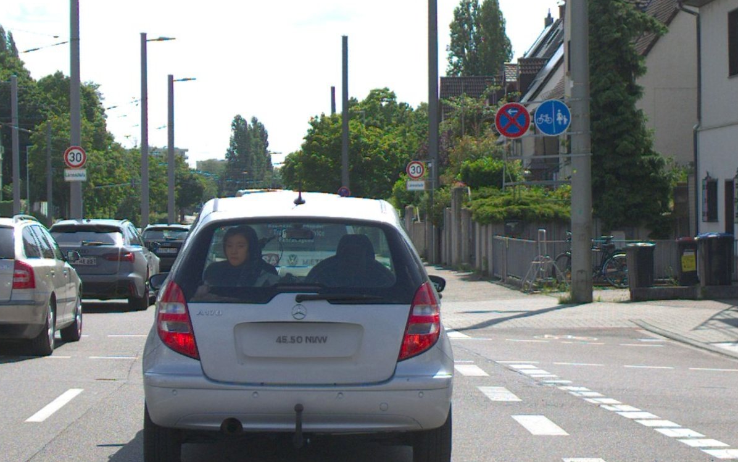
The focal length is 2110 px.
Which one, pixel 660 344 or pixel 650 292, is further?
pixel 650 292

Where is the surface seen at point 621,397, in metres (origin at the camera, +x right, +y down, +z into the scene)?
(2.07, 1.35, 17.44)

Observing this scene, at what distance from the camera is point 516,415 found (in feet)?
51.1

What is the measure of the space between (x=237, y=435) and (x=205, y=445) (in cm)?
19

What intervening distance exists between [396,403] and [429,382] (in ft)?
0.70

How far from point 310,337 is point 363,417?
0.50 m

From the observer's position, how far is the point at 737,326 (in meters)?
28.1

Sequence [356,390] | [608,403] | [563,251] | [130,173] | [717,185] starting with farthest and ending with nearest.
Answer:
[130,173], [717,185], [563,251], [608,403], [356,390]

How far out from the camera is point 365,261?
1218 cm

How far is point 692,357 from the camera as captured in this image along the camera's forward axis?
2336 centimetres

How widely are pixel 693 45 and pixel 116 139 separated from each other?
15987 millimetres

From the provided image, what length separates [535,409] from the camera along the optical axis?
16068 mm

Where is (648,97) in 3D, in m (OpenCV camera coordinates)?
(6.55, -3.10, 49.81)

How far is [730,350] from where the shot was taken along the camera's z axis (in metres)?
24.7

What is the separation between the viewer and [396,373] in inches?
438

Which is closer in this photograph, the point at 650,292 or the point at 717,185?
the point at 650,292

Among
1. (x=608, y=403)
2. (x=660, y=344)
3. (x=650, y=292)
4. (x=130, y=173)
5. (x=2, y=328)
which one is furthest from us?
(x=130, y=173)

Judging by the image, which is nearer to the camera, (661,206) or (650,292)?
(650,292)

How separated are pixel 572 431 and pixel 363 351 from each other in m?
3.80

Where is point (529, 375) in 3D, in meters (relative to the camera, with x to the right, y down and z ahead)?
(1.52, 1.36, 20.09)

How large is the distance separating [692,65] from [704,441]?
45.4 meters

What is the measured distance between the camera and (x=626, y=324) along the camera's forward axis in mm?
29287

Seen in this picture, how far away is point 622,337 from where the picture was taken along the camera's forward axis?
27007mm
